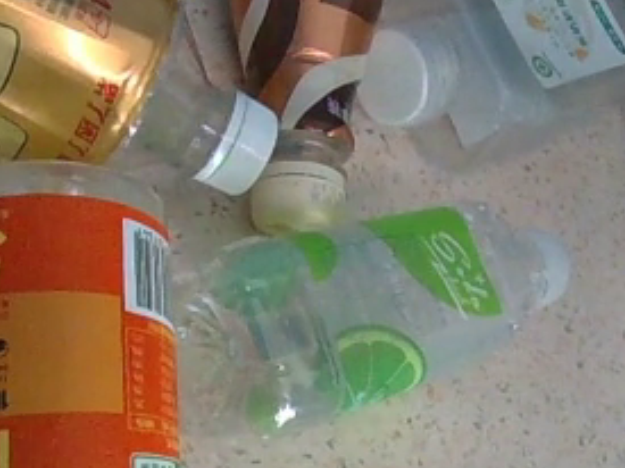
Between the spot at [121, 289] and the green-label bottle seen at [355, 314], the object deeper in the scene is the green-label bottle seen at [355, 314].
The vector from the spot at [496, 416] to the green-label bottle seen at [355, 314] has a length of 12.7 cm.
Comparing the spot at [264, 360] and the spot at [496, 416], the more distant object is the spot at [496, 416].
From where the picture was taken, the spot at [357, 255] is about 26.1 cm away.
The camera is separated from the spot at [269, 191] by 30.2 cm.
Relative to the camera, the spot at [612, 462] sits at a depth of 37.9 cm.
